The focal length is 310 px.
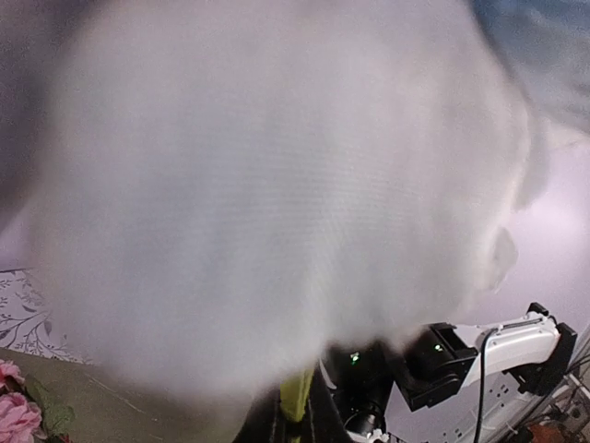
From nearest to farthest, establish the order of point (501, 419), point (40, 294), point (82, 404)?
point (82, 404)
point (501, 419)
point (40, 294)

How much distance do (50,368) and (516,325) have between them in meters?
0.62

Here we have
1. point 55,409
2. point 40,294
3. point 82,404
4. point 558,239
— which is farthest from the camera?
point 558,239

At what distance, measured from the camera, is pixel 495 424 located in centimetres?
35.0

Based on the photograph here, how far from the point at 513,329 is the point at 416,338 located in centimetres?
14.0

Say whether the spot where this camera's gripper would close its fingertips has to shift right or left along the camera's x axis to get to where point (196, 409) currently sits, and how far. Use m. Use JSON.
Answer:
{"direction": "left", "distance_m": 0.147}

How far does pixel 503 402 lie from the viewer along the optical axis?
0.34 meters

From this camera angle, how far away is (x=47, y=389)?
277 mm

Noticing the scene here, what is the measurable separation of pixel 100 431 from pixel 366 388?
33.2cm

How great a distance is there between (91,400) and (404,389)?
0.39 metres

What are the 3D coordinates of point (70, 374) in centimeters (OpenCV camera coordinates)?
(-30.8, 21.8, 32.4)

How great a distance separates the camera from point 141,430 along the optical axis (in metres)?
0.32

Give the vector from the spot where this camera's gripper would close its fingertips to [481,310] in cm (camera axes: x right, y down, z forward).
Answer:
(39.6, 14.3, 46.3)

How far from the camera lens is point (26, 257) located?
1.363 feet

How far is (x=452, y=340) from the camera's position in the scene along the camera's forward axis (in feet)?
0.94

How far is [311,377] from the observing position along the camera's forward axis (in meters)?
0.08

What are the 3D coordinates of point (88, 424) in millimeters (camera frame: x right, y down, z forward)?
(-258, 261, 279)

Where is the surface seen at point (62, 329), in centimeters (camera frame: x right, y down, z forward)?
(-35.8, 17.4, 37.8)

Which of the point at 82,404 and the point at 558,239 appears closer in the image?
the point at 82,404

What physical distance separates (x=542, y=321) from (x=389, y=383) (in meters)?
0.25

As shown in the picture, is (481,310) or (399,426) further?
(399,426)

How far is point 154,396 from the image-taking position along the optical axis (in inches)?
15.22

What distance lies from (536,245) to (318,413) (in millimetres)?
697

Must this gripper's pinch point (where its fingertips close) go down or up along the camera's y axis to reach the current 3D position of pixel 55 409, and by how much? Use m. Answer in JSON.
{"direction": "down", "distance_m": 0.187}

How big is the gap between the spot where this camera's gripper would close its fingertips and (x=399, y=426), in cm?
74.8

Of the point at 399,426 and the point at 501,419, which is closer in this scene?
the point at 501,419

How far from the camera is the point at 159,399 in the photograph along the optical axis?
0.39m
